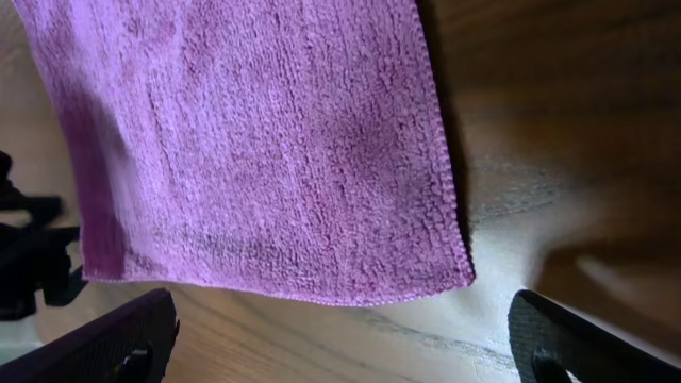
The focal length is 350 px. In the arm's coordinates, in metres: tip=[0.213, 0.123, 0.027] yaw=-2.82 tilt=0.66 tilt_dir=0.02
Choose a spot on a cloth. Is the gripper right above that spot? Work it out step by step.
Cloth: pixel (247, 110)
Where the gripper would land: (392, 272)
Error right in the picture ≈ -0.075 m
Error up in the picture ≈ 0.053 m
Picture right, in the arm's axes = (cos(yaw), sin(yaw)) = (cos(-2.82), sin(-2.82)) = (-0.949, -0.316)
Picture up, in the arm's axes = (-sin(yaw), cos(yaw)) = (0.316, -0.949)
Move = error right · picture right + error up · picture up = -0.075 · (-0.949, -0.316) + 0.053 · (0.316, -0.949) = (0.088, -0.027) m
Goal = tip + move = (0.213, 0.123) + (0.088, -0.027) = (0.301, 0.096) m
Distance to move = √(0.088² + (-0.027)²) = 0.092 m
Lined up (within 0.02 m)? 0.092 ≥ 0.02, so no
